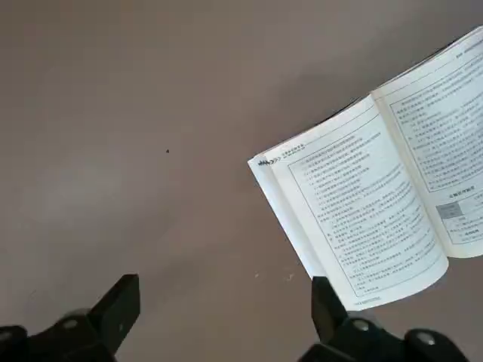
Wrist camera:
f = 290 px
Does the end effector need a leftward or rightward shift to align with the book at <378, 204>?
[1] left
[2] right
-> [2] right
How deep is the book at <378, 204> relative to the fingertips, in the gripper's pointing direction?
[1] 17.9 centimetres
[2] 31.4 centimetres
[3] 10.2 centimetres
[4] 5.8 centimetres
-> [1] 17.9 centimetres
